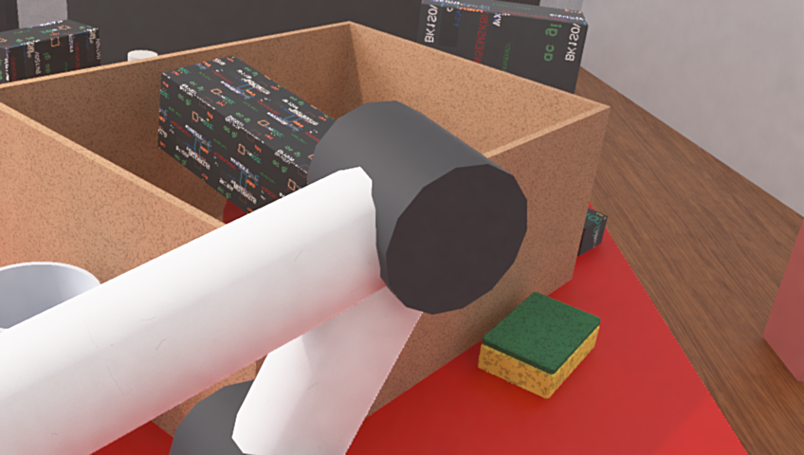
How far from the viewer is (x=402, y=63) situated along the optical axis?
0.88m

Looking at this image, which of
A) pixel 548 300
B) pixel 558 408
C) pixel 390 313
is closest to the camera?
pixel 390 313

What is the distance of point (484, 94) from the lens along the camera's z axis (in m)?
0.83

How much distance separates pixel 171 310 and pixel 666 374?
1.643 feet

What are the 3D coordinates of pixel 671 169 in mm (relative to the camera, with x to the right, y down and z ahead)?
(1075, -232, 3554)

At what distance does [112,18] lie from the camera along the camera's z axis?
4.111 ft

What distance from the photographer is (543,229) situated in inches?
29.17

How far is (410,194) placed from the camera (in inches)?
13.31

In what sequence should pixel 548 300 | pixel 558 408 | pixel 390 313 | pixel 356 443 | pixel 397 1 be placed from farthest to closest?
pixel 397 1, pixel 548 300, pixel 558 408, pixel 356 443, pixel 390 313

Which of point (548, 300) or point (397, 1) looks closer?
point (548, 300)

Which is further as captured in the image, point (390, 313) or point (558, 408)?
point (558, 408)

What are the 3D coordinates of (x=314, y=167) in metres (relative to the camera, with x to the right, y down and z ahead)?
(-0.038, -0.026, 0.391)

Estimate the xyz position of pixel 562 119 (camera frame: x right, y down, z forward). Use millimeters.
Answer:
(141, -94, 782)

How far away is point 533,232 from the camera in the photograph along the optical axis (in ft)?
2.38

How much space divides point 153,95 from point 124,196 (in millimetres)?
233

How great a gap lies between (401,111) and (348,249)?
7.9 cm

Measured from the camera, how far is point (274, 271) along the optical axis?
1.078 ft

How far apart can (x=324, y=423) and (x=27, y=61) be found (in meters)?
0.50

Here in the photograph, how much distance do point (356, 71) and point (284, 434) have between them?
23.22 inches

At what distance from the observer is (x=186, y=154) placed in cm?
69.6

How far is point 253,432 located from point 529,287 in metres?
0.41

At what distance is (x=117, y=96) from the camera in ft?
2.35

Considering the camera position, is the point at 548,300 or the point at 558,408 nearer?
the point at 558,408
